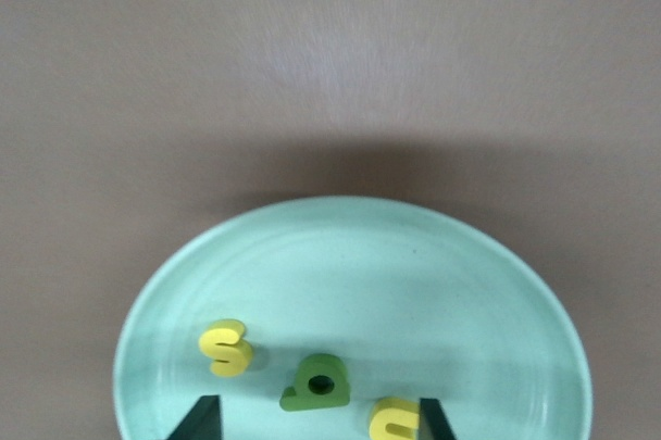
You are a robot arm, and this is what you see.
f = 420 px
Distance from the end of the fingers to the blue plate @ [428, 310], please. approx. 6.2 centimetres
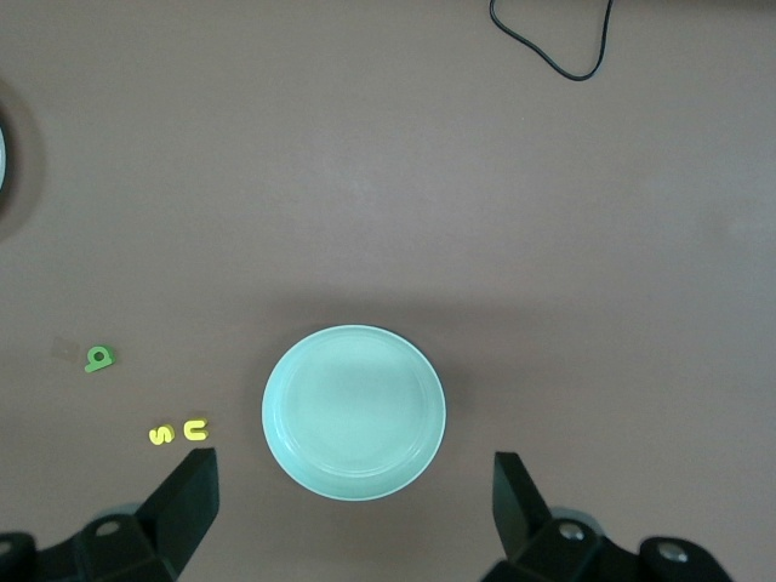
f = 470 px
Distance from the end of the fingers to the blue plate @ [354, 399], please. approx. 37.0 centimetres
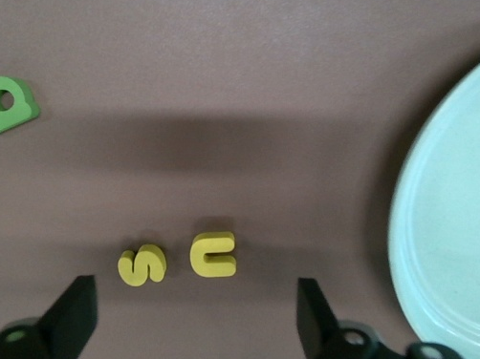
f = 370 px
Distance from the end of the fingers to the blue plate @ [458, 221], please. approx. 14.0 centimetres
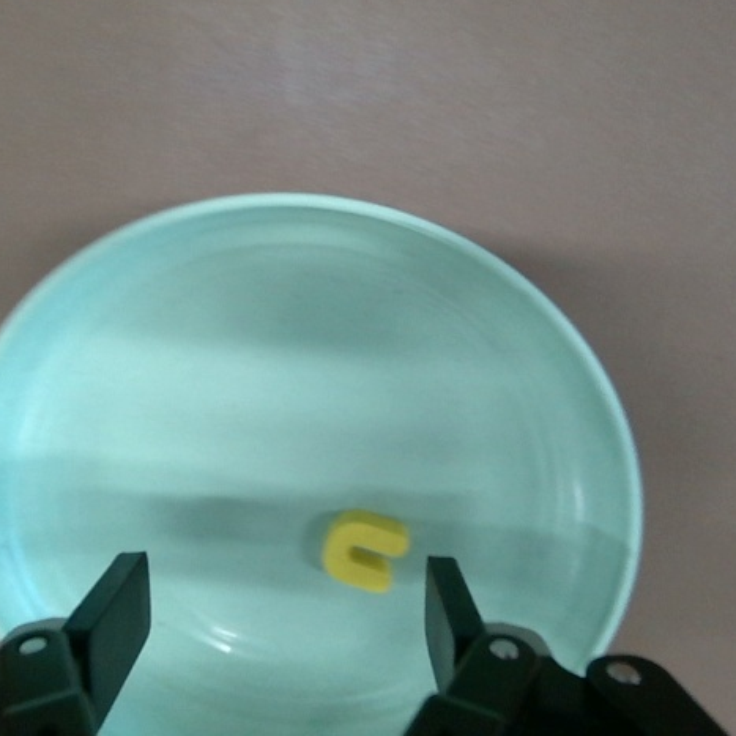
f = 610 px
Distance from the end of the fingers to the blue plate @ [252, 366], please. approx. 6.3 centimetres
